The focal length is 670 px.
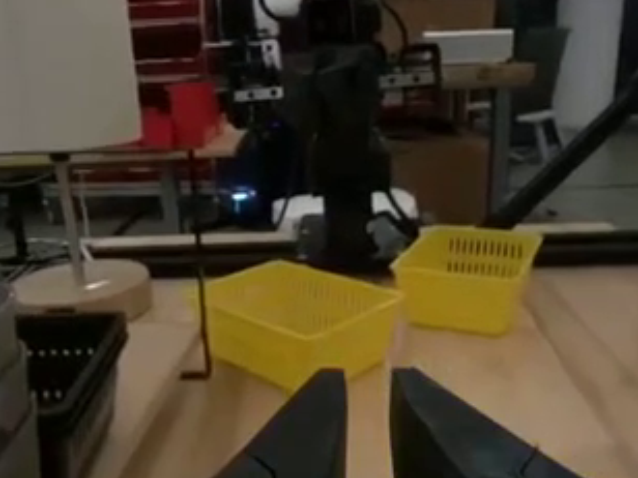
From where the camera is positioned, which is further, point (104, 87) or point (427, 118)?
point (427, 118)

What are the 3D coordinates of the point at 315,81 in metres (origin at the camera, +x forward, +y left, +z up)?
(0.567, 0.003, 0.130)

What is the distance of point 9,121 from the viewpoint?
0.61 meters

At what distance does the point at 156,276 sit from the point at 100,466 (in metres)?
0.45

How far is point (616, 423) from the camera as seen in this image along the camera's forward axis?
18.04 inches

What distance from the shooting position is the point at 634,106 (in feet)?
2.52

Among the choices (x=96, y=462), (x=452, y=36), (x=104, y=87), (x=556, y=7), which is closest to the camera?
(x=96, y=462)

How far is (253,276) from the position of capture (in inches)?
24.52

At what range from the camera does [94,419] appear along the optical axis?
33.0 centimetres

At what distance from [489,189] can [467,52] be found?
1.833ft

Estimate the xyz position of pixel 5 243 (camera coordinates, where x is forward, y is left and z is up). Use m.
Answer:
(3.464, 1.629, -0.024)

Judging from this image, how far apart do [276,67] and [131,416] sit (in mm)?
365

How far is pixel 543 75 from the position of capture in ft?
11.62

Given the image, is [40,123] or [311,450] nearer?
[311,450]

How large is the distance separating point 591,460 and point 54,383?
1.090 feet

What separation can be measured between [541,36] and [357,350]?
3.44 meters

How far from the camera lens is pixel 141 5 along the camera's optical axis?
386.2 centimetres

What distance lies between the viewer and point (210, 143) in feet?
7.61

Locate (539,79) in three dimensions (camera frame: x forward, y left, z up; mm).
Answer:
(3532, -1139, 819)

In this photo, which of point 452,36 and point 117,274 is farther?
point 452,36

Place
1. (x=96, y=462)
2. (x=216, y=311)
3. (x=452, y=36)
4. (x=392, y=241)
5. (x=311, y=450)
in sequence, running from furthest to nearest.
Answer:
(x=452, y=36) > (x=392, y=241) > (x=216, y=311) > (x=96, y=462) > (x=311, y=450)

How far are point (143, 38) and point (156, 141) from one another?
1613mm

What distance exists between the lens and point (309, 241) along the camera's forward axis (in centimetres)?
78.8
